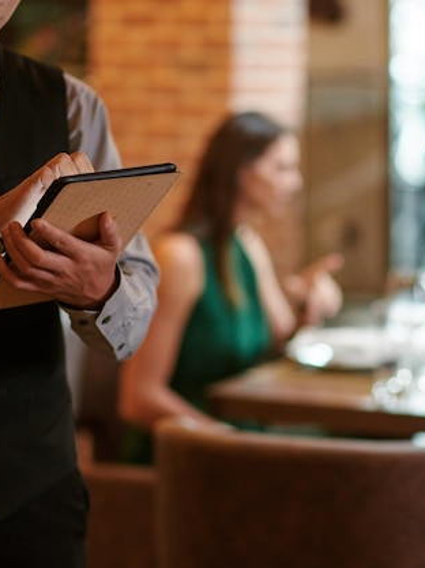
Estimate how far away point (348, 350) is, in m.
3.29
